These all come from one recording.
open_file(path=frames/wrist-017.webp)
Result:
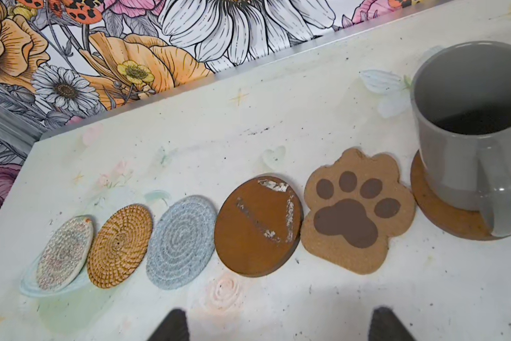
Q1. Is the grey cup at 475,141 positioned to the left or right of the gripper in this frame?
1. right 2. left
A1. 1.

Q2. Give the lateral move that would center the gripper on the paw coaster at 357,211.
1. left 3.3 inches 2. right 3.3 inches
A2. 2.

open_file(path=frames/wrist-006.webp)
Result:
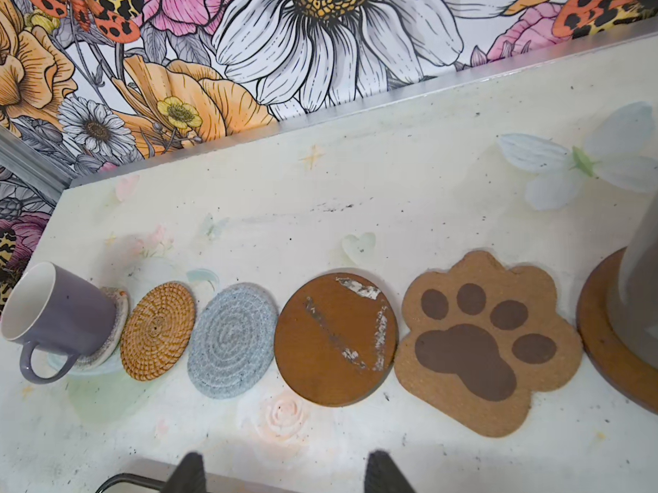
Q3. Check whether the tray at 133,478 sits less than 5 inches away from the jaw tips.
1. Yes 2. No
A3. 2.

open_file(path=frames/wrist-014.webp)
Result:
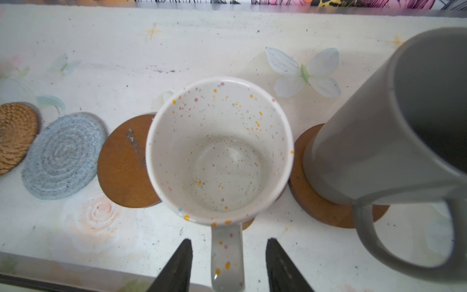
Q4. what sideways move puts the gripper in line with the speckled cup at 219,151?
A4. left 0.3 inches

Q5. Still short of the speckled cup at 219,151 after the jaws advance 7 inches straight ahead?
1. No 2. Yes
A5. 1.

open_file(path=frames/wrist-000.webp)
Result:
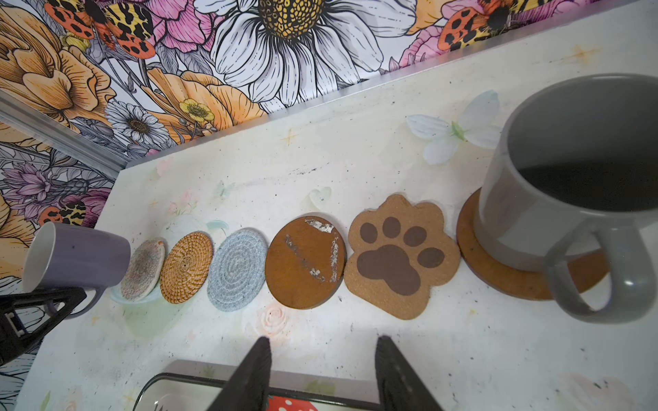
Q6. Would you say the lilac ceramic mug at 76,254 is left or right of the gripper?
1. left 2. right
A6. 1.

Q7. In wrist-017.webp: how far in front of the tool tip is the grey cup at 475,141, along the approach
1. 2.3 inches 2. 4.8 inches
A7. 2.

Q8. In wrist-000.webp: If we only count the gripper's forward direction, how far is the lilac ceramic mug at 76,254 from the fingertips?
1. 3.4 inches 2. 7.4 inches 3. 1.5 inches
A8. 2.

